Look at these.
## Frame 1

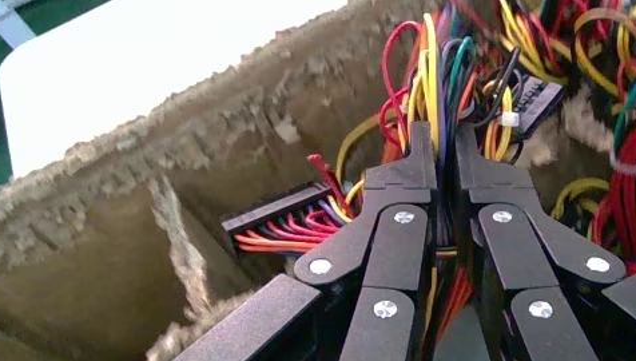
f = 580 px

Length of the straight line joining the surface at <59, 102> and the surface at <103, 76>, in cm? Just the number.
6.0
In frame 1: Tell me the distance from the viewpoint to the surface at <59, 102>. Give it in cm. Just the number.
77.3
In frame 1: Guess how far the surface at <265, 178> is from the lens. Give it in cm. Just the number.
28.7
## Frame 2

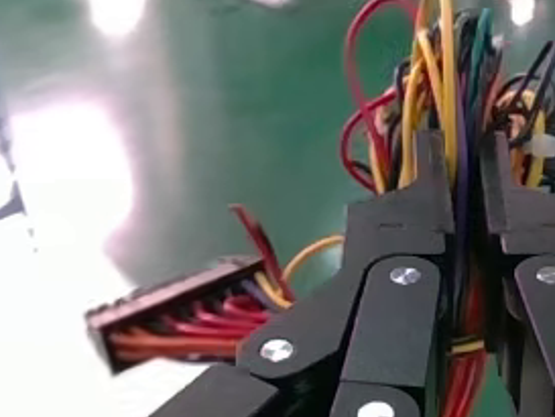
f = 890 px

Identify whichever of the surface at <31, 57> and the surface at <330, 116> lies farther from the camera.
surface at <31, 57>
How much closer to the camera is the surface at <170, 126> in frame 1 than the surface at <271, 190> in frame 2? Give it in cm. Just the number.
217.9
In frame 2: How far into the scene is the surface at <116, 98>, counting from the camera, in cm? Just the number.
306.9
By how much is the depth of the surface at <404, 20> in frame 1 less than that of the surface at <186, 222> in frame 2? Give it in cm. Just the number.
209.9
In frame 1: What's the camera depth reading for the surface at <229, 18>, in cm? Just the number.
76.5
